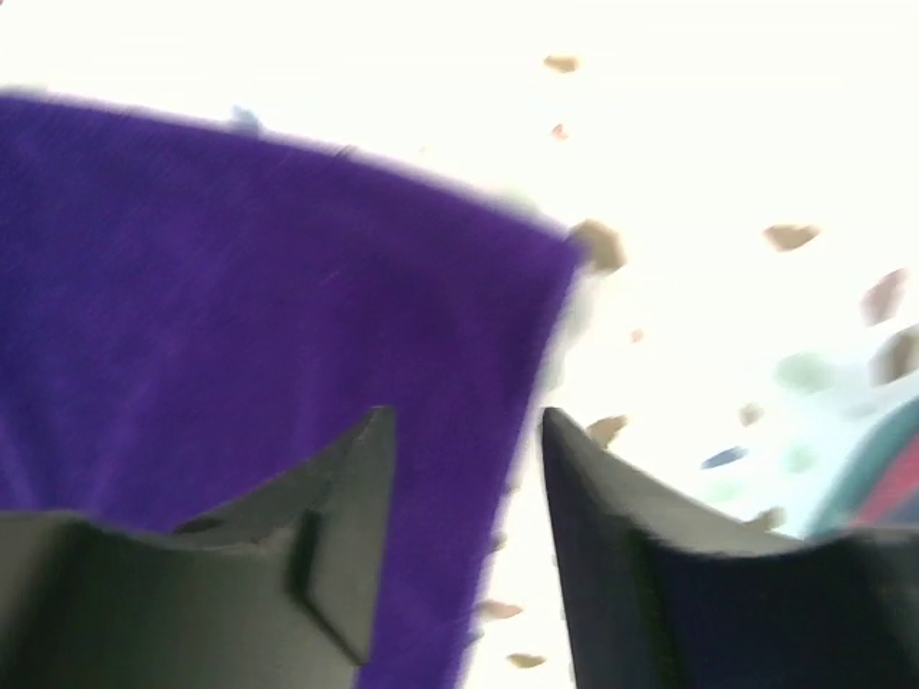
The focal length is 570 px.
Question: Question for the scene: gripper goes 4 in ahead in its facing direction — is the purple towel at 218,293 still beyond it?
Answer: no

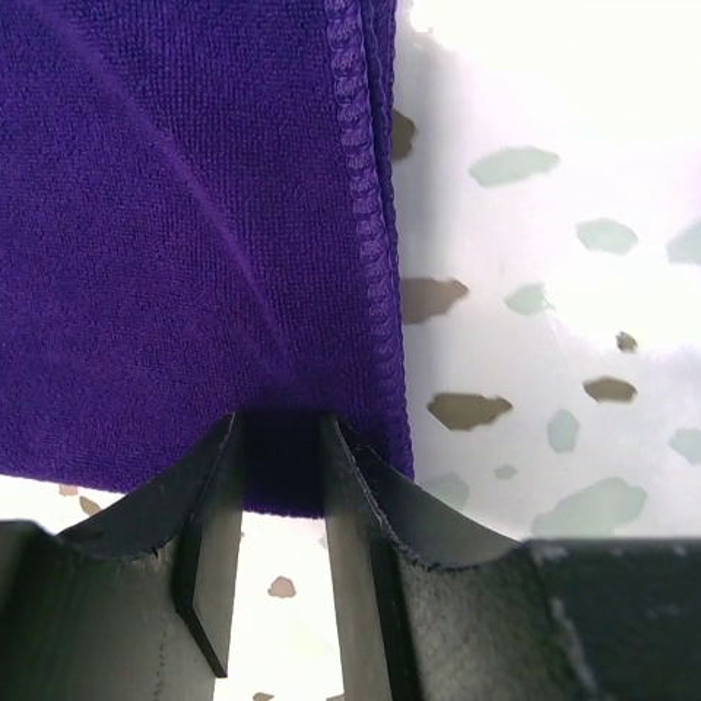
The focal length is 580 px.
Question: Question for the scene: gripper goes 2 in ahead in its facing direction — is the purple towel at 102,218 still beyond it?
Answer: no

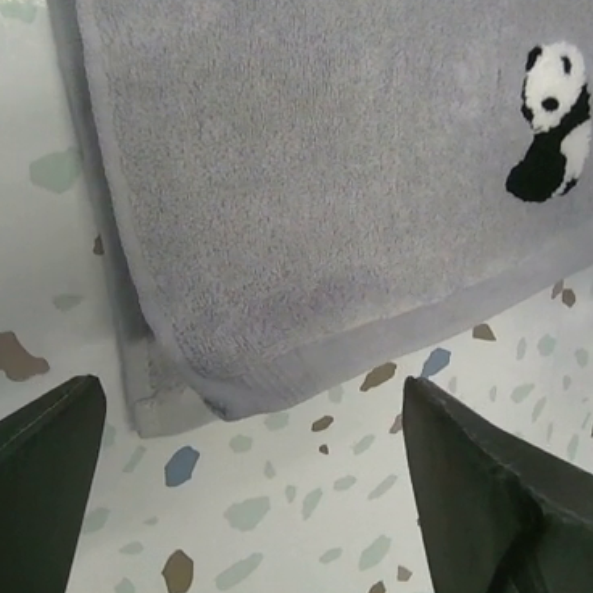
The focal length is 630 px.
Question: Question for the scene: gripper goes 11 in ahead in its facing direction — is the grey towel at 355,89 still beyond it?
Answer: no

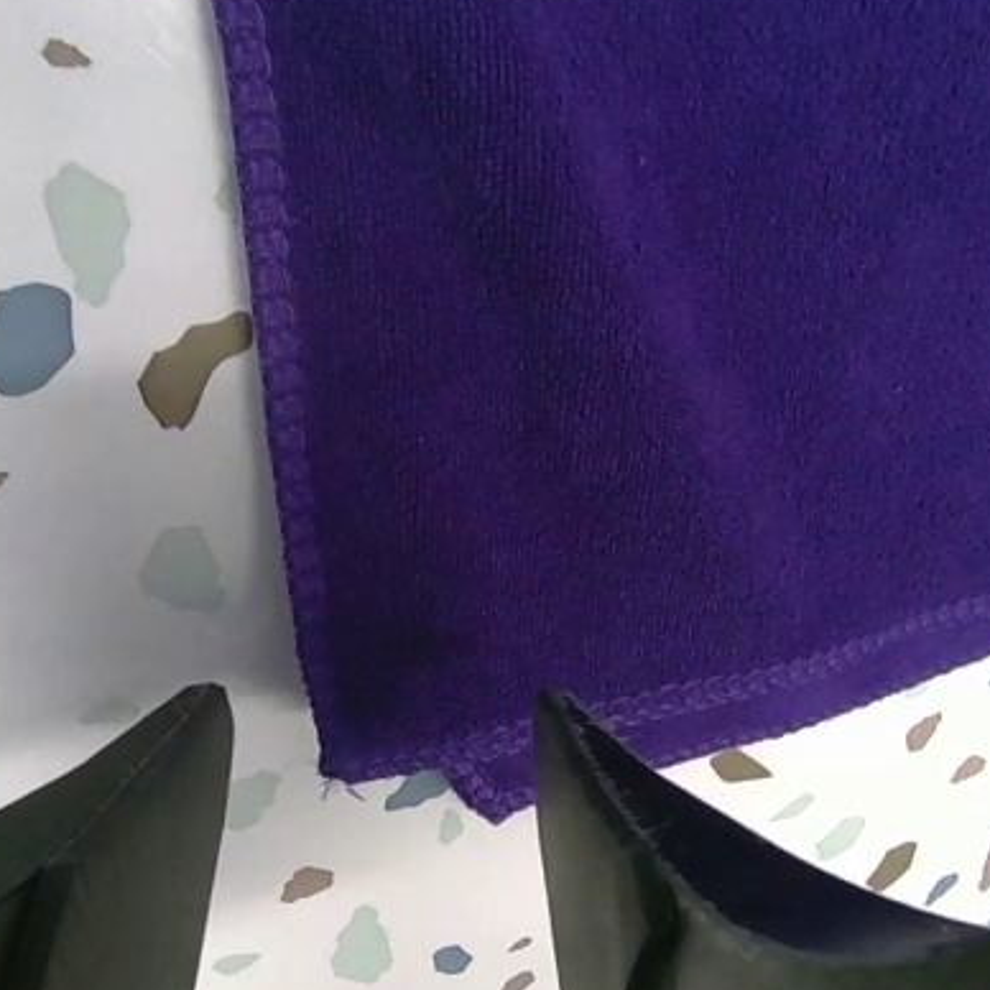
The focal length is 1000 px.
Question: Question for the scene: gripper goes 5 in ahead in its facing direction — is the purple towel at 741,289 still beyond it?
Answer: no

